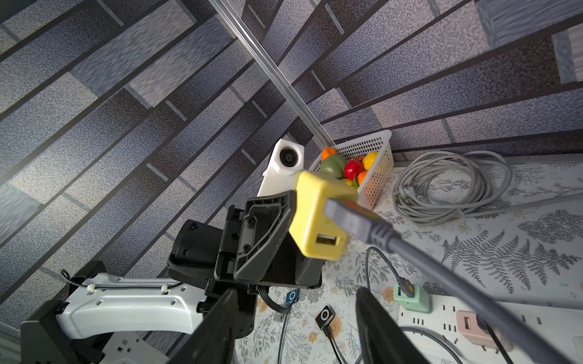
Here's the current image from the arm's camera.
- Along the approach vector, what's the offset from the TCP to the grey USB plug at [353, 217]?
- 0.007 m
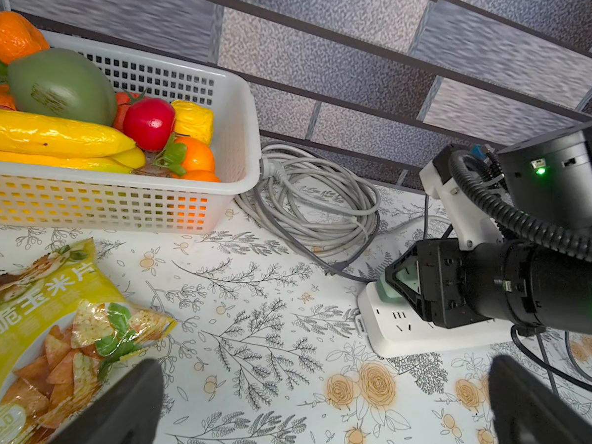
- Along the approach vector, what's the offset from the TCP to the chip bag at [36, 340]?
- 0.102 m
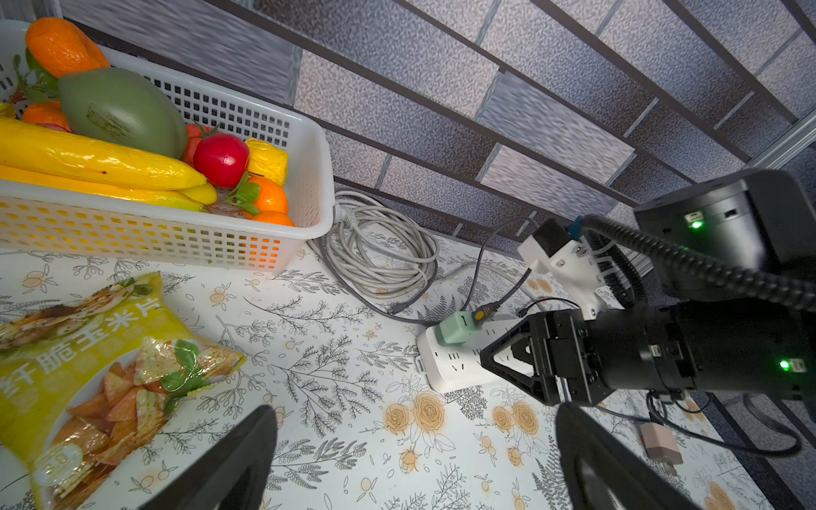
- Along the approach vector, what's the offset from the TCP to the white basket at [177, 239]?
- 0.191 m
